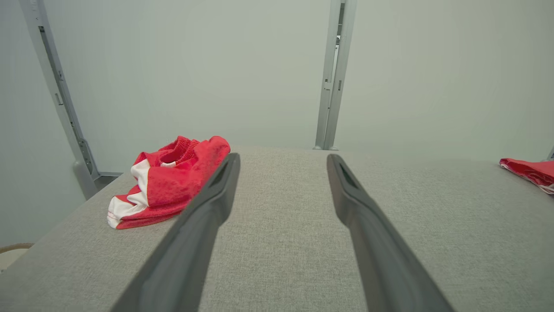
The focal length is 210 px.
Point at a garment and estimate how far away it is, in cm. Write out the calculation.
Pixel: (172, 171)
Edge pixels: (128, 228), (194, 140)
Apparent size = √((194 − 128)² + (228 − 140)²) = 110 px
Real size ≈ 17.1 cm
Distance = focal length × real size / apparent size = 210 × 17.1 / 110 = 32.6 cm
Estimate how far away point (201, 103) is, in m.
0.810
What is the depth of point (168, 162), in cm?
34.5
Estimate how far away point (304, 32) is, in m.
0.695
